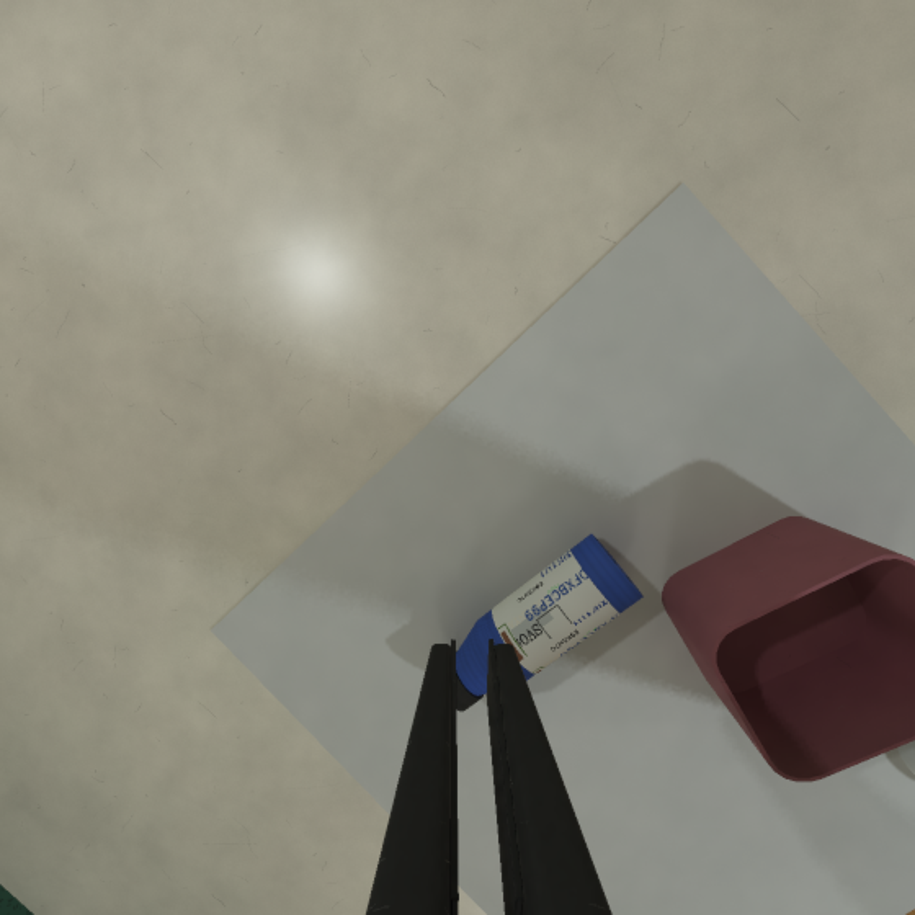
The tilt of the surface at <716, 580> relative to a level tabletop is 90 deg.
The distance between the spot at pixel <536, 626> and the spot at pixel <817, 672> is 6.6 inches.
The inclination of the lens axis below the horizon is 81 deg.
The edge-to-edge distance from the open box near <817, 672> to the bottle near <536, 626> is 0.8 inches.
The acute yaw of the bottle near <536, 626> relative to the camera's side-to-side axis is 41 deg.
